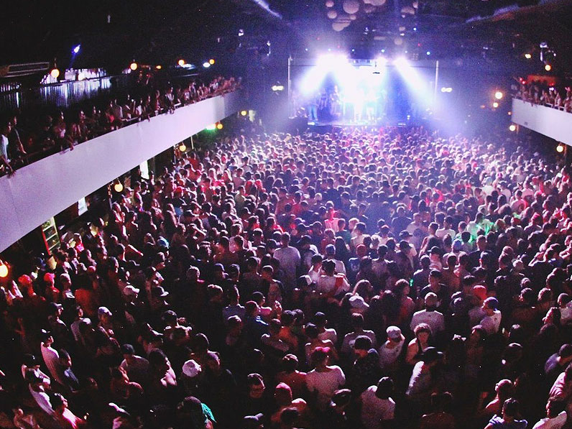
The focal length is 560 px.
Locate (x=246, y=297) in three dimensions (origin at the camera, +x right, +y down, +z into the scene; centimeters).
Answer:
(-48, 105, 730)

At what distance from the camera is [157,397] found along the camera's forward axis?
18.3 feet

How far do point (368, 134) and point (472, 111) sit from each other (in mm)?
5305

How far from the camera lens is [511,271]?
278 inches

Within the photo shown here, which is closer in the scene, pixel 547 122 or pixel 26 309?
pixel 26 309

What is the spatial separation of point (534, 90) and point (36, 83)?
598 inches

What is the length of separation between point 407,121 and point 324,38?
6269 mm

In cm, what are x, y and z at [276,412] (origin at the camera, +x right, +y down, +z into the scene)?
(-6, 174, 501)

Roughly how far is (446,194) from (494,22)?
263 inches

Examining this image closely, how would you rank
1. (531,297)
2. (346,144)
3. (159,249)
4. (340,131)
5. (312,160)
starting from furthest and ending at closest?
(340,131) > (346,144) > (312,160) > (159,249) > (531,297)

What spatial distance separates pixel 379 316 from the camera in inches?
250

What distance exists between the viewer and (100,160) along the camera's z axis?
35.6 ft

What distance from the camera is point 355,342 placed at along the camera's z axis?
551 cm

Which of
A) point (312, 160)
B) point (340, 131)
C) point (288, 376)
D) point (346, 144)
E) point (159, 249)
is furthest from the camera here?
point (340, 131)

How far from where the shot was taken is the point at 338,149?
17407 mm

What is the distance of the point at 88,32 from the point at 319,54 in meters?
14.2

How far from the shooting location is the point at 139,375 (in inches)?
224

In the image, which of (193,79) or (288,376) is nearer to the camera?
(288,376)

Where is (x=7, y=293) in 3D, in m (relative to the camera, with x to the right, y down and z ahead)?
(-3.57, 1.01, 7.82)

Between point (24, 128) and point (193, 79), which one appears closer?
point (24, 128)

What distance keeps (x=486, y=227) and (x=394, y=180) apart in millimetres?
3773

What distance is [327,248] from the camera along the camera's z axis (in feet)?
25.2

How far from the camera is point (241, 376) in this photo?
601 centimetres
